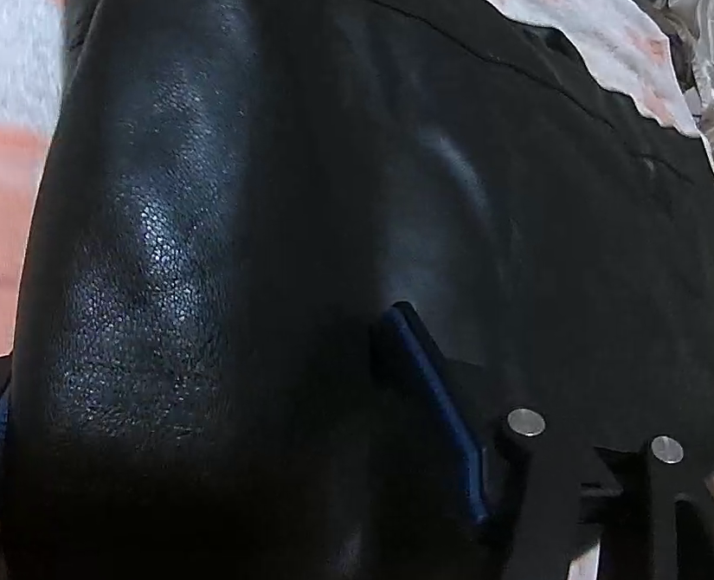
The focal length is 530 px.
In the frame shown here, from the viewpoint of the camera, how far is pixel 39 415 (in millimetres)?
77

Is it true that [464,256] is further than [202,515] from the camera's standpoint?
Yes

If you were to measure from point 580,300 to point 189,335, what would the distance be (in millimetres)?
160

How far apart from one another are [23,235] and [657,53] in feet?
2.908

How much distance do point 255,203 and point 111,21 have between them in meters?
0.057

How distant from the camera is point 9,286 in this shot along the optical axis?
4.20 inches

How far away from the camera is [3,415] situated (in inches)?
2.95

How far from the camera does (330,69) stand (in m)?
0.150

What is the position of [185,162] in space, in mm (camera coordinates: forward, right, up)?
(101, -34, 25)

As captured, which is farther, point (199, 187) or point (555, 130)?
point (555, 130)

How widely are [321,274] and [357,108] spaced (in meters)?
0.061

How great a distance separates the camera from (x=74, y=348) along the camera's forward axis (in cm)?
8.3

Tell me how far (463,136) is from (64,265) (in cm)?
14.1

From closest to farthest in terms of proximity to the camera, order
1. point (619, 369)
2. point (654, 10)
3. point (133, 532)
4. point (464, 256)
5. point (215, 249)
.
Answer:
point (133, 532) → point (215, 249) → point (464, 256) → point (619, 369) → point (654, 10)

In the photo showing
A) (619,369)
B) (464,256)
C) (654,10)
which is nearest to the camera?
(464,256)

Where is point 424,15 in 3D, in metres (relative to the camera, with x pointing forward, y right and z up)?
(0.192, 0.032, 0.106)

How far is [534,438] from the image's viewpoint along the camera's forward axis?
8.3 cm

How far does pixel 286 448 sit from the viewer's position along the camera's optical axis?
100 millimetres

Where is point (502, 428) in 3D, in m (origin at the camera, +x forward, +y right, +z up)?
(0.085, 0.025, -0.023)

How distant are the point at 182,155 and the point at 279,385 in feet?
0.165

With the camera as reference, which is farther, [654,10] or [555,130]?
[654,10]

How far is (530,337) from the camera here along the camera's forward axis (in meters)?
0.176

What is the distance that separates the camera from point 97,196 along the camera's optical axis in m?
0.091
